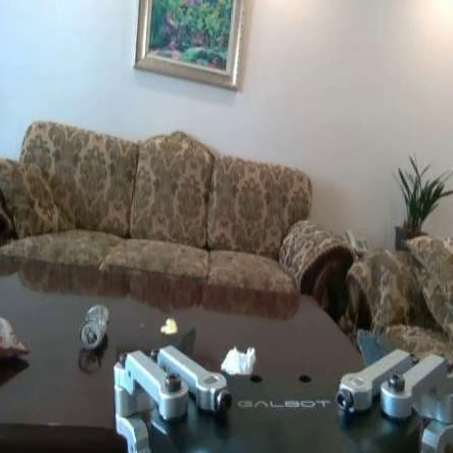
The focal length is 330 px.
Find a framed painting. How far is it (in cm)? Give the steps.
Location: (192, 17)
Endpoints: (138, 25), (242, 33)
Size in the image = √((242 - 138)² + (33 - 25)²) = 104 px
Actual size ≈ 78.9 cm
Depth = focal length × actual size / size in the image = 330 × 78.9 / 104 = 250.4 cm
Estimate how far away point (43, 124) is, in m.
2.270
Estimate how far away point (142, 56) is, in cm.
253.6
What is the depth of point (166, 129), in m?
2.625
